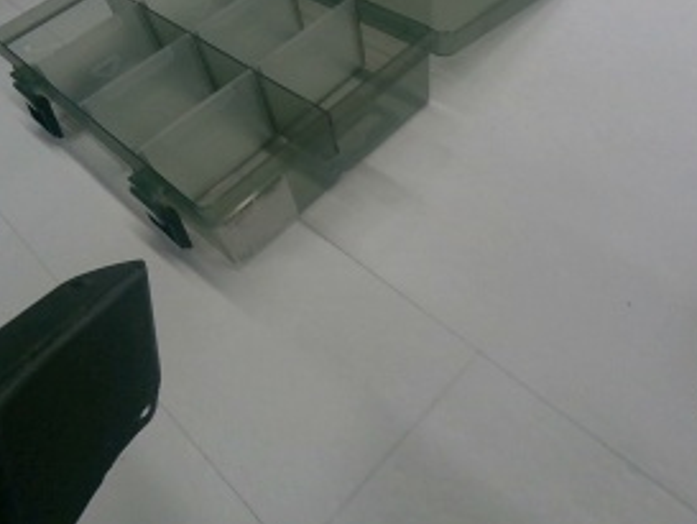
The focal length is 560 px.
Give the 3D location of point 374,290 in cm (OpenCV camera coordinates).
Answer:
(1.1, 1.1, 22.4)

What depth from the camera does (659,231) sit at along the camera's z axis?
21.6 centimetres

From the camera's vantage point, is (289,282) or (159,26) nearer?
(289,282)

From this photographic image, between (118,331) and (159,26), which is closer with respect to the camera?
(118,331)

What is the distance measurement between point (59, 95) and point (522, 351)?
23.1 centimetres

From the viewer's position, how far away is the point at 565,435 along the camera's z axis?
182 millimetres

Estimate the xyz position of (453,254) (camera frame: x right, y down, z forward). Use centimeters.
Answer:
(4.3, -0.3, 22.7)

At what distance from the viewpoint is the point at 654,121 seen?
24.6 cm

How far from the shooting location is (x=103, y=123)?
260 millimetres

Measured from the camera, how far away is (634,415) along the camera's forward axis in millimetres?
182

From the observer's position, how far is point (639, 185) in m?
0.229

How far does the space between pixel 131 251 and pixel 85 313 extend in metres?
0.193

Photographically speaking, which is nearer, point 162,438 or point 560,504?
point 560,504

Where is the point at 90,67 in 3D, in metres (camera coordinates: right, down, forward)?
(-0.134, -0.101, 0.293)

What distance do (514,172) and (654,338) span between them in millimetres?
91

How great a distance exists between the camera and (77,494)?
2.81 inches

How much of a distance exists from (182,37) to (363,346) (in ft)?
0.566

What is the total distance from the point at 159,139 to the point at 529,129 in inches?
6.48

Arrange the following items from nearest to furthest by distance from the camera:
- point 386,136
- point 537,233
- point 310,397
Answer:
point 310,397 < point 537,233 < point 386,136

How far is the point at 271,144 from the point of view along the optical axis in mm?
275

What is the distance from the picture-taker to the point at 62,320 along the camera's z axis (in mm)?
72

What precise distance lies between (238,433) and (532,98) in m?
0.202

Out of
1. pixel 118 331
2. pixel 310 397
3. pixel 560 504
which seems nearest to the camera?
pixel 118 331
